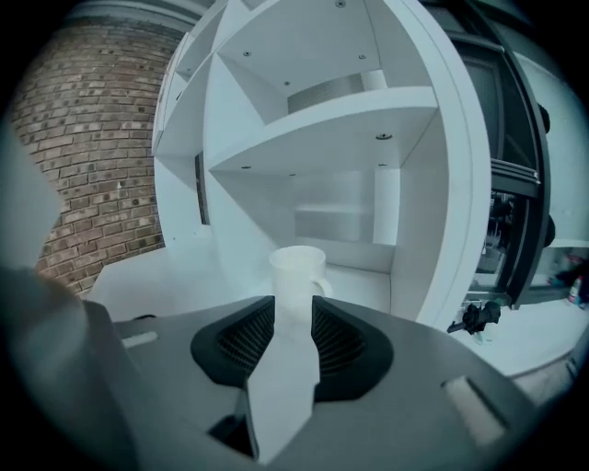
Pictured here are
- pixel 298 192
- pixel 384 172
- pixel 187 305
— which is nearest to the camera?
pixel 187 305

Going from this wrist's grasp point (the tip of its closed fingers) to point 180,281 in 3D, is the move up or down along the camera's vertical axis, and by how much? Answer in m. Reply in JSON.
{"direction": "down", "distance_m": 0.081}

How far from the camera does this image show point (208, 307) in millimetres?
222

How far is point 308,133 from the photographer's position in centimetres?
10.6

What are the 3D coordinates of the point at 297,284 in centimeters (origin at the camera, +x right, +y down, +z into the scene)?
(0.3, 6.9, 17.5)

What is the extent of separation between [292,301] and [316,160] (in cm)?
20.6

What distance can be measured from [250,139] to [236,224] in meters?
0.149

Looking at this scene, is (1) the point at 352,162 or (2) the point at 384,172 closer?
(1) the point at 352,162

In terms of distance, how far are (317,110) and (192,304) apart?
355 millimetres

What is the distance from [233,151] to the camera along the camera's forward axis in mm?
143

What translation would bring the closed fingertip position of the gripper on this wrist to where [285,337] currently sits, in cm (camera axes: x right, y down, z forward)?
(-0.7, 9.3, 6.0)

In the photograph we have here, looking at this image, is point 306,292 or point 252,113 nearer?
point 306,292

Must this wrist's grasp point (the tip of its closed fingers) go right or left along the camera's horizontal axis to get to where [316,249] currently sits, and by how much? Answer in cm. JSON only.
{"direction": "right", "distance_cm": 4.0}

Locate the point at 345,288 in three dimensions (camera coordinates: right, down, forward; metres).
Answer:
(0.100, 0.113, 0.258)

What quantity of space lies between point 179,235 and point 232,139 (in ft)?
2.474

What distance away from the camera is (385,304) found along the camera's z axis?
0.643 ft

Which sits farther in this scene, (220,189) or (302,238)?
(302,238)

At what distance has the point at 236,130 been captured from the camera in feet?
0.675

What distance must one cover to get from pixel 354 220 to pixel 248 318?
0.398 meters

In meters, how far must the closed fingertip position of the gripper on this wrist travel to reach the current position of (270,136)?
0.141

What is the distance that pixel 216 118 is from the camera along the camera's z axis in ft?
0.564

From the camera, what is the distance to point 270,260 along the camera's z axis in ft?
0.636

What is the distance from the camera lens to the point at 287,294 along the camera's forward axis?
183 millimetres

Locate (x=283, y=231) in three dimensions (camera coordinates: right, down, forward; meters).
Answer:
(-0.030, -0.002, 0.353)

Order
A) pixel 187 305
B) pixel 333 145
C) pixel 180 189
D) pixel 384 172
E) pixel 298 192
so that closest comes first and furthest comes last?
1. pixel 333 145
2. pixel 187 305
3. pixel 384 172
4. pixel 298 192
5. pixel 180 189

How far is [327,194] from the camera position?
16.93 inches

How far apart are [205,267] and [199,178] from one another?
2.106ft
